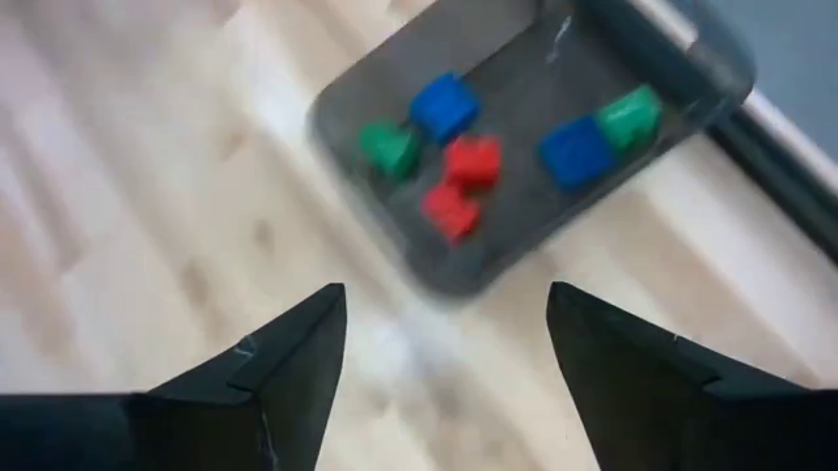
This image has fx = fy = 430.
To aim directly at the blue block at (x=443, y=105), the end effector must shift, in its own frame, up.
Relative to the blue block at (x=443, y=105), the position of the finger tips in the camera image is lower.
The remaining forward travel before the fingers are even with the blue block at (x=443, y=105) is 0.197 m.
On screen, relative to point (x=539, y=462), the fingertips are higher.
